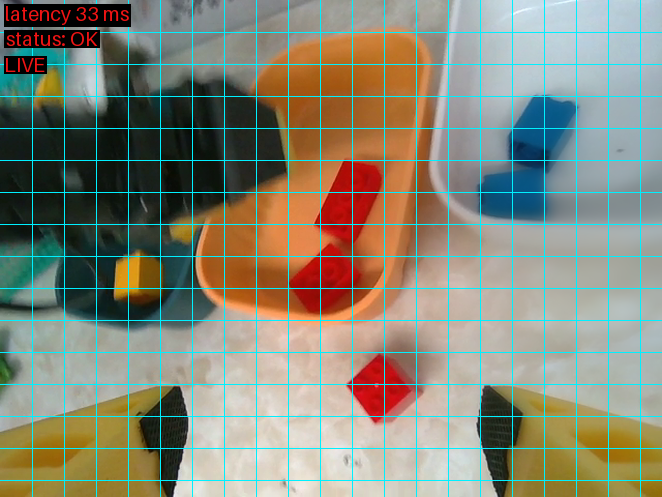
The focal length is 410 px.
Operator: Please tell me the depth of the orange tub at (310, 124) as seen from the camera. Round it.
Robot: roughly 41 cm
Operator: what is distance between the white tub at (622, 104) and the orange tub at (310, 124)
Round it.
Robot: roughly 26 cm
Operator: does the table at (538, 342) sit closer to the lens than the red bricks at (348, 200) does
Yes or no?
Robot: yes
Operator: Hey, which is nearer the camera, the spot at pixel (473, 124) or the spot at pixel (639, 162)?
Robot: the spot at pixel (639, 162)
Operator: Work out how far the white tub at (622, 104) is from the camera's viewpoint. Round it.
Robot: roughly 30 cm
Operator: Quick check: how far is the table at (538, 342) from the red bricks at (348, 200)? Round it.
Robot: roughly 17 cm
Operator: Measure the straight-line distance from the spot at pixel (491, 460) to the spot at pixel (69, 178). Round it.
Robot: roughly 18 cm
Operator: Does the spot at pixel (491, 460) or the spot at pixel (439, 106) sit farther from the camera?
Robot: the spot at pixel (439, 106)
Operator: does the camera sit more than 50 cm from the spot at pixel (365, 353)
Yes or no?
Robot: no
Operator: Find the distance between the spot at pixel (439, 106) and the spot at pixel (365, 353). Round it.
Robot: roughly 19 cm
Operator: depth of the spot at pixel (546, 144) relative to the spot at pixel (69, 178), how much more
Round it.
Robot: roughly 11 cm
